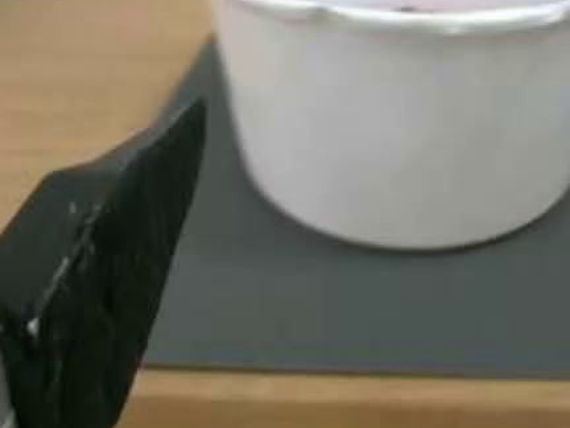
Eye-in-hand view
[request] The spot at pixel x=542, y=234 is how far from the camera? Round it. Tell me briefly.
[reply] Somewhere near 0.29 meters.
[request] How distant is the spot at pixel x=259, y=245 from the spot at pixel x=542, y=234? Round it. Tell me briefly.
[reply] ~0.13 meters
[request] What distance is there between the spot at pixel x=347, y=420 and the spot at pixel x=45, y=90? Round it. Tell me briefly.
[reply] Somewhere around 0.29 meters.
[request] Now determine: the spot at pixel x=259, y=245 or the spot at pixel x=16, y=192, which is farther from the camera? Answer in a sentence.
[reply] The farther one is the spot at pixel x=16, y=192.
[request] The spot at pixel x=347, y=420 and the spot at pixel x=45, y=90: which of them is farther from the lens? Answer in a sentence.
[reply] It's the spot at pixel x=45, y=90.
[request] Checking: how far is the spot at pixel x=267, y=366 from the spot at pixel x=16, y=192? Round it. Tell me briefly.
[reply] Just about 0.17 meters.
[request] Give me the depth of the spot at pixel x=533, y=163. Round it. Answer in a sentence.
[reply] It's 0.27 meters away.
[request] The spot at pixel x=267, y=366 is how far from the camera? Round it. Tell me briefly.
[reply] Estimated at 0.25 meters.
